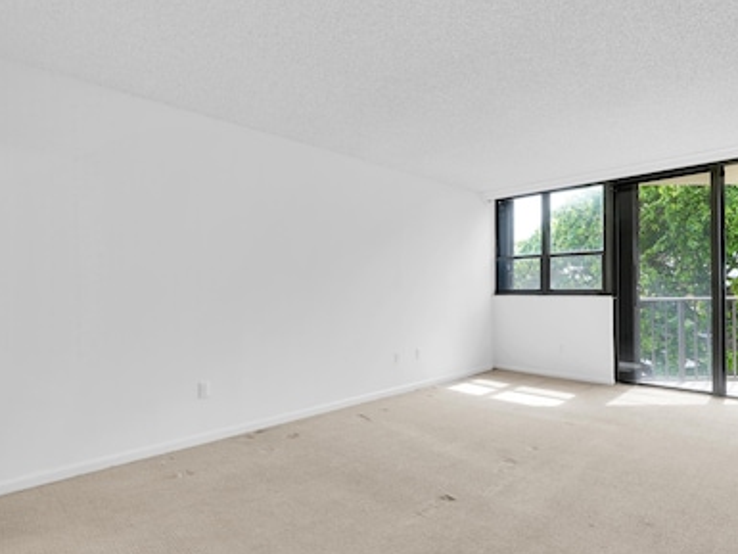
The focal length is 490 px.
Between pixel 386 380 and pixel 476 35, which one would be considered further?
pixel 386 380

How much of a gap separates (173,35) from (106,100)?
0.90 m

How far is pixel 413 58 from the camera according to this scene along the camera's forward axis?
8.67 feet

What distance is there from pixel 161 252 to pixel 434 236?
301cm

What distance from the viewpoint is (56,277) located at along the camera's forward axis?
286 cm

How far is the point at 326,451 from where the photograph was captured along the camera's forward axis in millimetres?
3257

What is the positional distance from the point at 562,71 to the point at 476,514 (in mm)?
2416

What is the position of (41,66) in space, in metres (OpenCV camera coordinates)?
(-1.82, -1.18, 2.84)

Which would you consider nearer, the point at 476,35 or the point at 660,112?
the point at 476,35

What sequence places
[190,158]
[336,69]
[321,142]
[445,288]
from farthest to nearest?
[445,288] > [321,142] > [190,158] > [336,69]

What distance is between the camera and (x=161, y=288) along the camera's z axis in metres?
3.28

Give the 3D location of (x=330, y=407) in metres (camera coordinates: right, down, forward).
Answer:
(-0.32, 1.14, 4.28)

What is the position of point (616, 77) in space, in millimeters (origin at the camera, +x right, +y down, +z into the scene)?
(1446, -1159, 2789)

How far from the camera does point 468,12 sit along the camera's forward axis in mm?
2188

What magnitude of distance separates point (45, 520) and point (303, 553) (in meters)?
1.29

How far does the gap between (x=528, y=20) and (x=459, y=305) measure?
3.84m

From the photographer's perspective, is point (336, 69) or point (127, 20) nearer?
point (127, 20)

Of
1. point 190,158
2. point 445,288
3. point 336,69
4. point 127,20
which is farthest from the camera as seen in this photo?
point 445,288

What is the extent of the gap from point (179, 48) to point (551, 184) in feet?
13.8

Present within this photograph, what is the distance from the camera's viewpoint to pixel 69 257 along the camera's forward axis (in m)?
2.91

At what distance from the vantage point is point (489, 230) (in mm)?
6249

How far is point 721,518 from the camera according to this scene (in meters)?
2.18

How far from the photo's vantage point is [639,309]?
5.11 meters
